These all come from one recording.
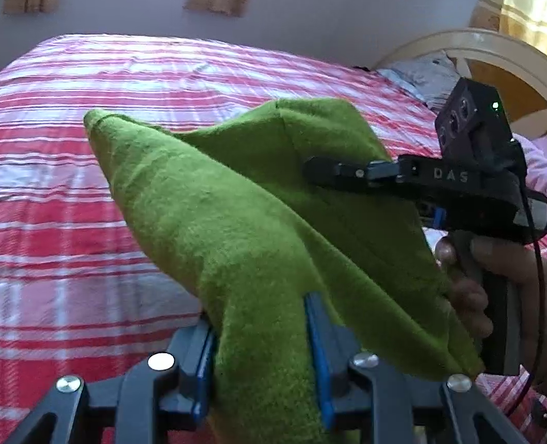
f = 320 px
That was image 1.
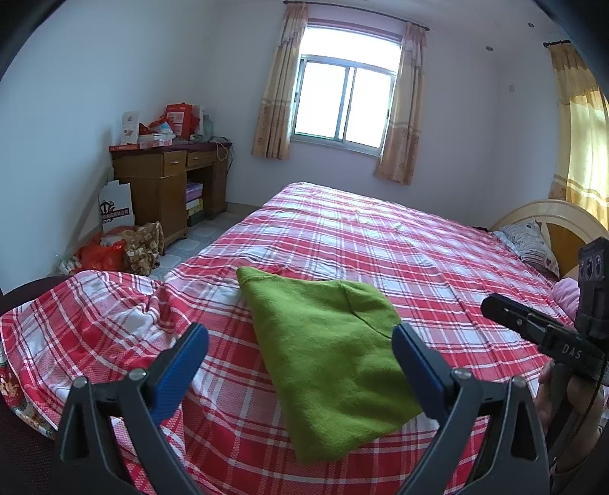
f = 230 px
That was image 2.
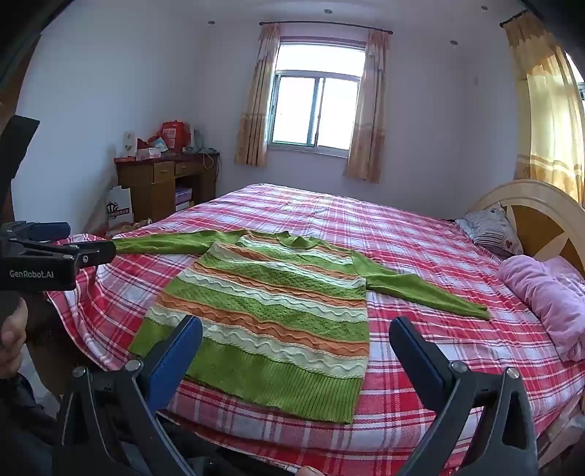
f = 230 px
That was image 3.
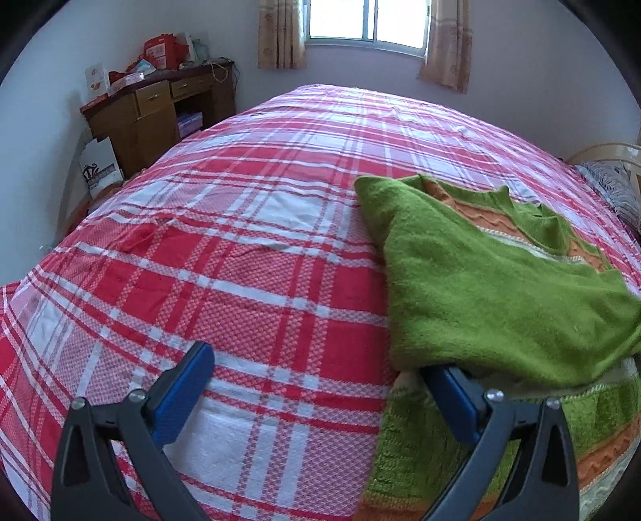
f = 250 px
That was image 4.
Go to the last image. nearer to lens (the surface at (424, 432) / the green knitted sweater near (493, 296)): the surface at (424, 432)
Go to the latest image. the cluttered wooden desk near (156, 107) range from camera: 38.2 in
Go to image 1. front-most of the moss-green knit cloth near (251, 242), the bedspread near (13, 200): the moss-green knit cloth
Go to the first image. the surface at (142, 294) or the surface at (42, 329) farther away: the surface at (142, 294)
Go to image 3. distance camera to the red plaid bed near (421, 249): 32.3 in
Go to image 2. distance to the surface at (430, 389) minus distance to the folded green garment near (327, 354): -7.2 in
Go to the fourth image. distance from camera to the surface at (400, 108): 23.4 in
